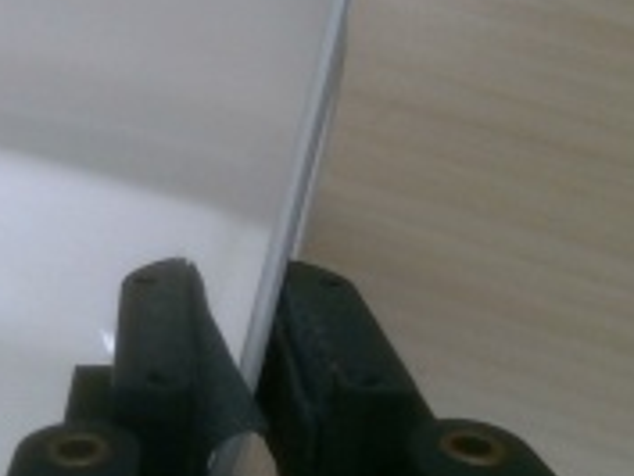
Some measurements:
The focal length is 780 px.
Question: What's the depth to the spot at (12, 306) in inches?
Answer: approximately 9.8 inches

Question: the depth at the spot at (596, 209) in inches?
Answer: approximately 11.1 inches

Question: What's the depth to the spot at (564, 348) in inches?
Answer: approximately 10.2 inches

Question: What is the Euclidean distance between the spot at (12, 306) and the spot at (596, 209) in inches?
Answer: approximately 7.8 inches

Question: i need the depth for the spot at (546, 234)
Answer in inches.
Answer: approximately 10.9 inches

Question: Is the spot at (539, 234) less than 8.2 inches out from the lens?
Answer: no

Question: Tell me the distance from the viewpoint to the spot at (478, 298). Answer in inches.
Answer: approximately 10.4 inches

